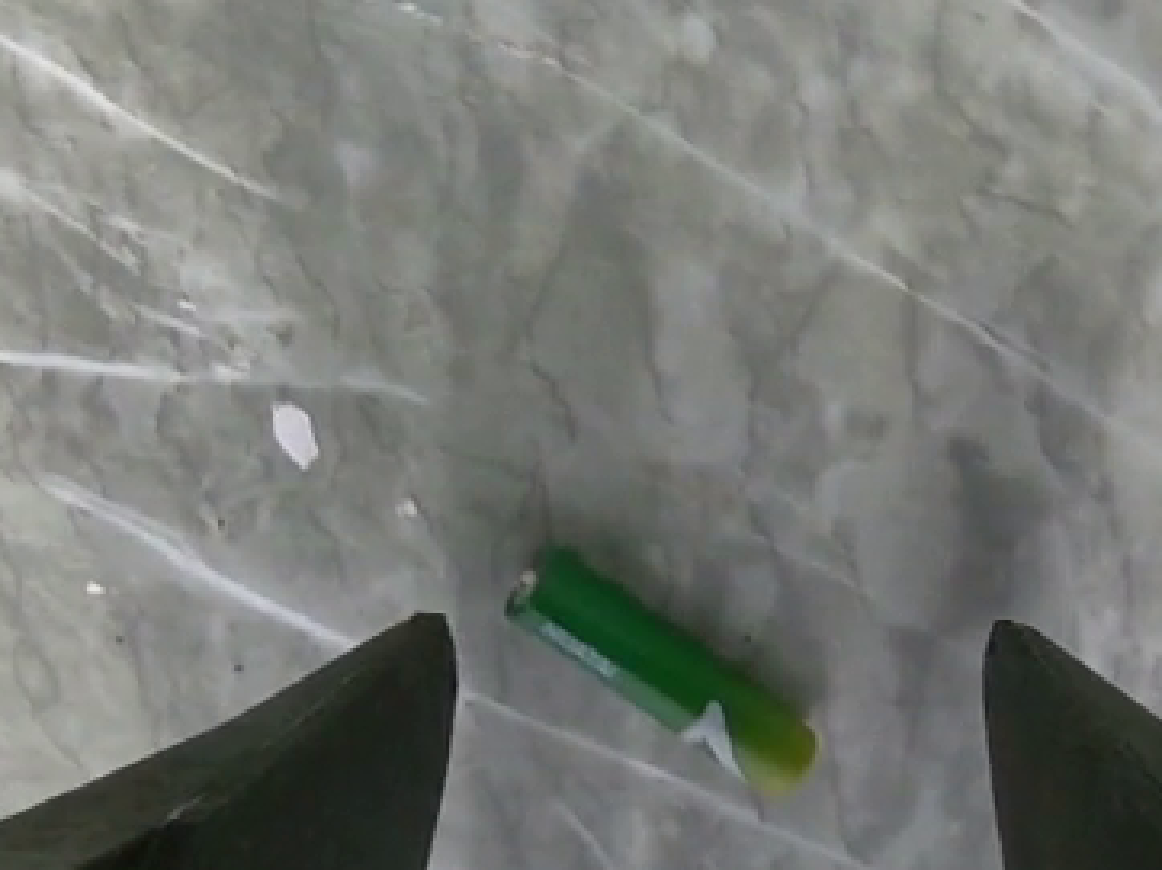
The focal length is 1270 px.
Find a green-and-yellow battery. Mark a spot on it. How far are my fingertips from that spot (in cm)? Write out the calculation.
Where the fingertips would meet: pixel (709, 657), depth ≈ 14.9 cm
Green-and-yellow battery: pixel (579, 611), depth ≈ 15.0 cm
Forward = object depth - fingertip depth = 15.0 - 14.9 = 0.1 cm
Right of the fingertips ≈ -1.5 cm
Down from the fingertips ≈ -0.5 cm
Distance = √(forward² + right² + down²) = √(0.1² + (-1.5)² + (-0.5)²) = 1.6 cm
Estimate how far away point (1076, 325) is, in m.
0.14
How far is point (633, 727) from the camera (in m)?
0.17
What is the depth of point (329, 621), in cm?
16.0
